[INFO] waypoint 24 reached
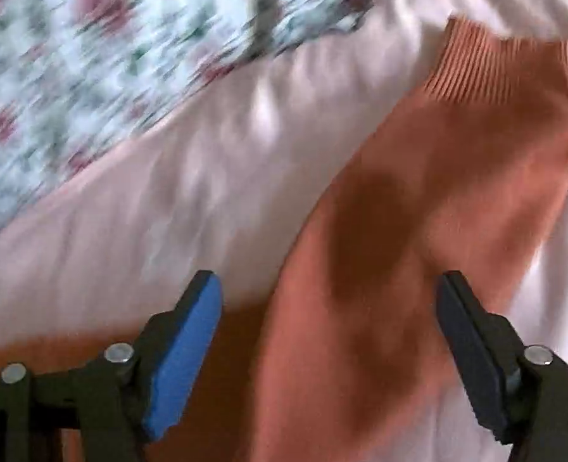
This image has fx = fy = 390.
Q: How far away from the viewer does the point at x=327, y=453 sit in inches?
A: Approx. 6 in
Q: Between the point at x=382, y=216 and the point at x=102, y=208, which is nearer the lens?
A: The point at x=382, y=216
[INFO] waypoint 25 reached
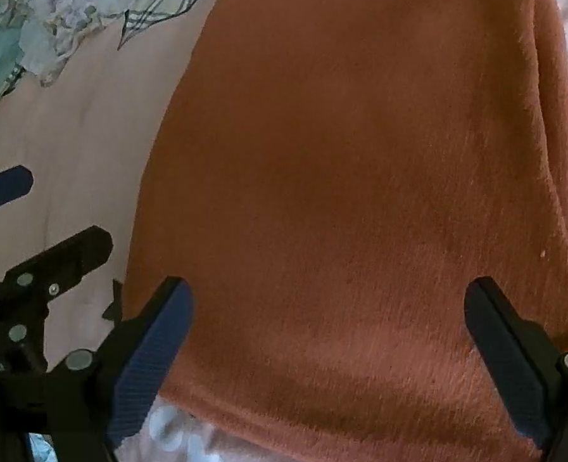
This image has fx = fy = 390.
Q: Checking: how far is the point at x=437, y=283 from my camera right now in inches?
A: Approx. 6 in
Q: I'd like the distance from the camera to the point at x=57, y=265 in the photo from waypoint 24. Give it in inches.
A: Approx. 11 in
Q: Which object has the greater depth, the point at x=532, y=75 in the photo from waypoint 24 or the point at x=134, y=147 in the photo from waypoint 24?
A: The point at x=134, y=147 in the photo from waypoint 24
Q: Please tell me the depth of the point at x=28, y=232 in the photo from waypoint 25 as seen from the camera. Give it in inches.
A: Approx. 14 in
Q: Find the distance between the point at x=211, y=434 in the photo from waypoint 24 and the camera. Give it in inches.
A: Approx. 7 in
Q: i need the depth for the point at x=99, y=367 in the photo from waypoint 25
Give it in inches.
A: Approx. 3 in
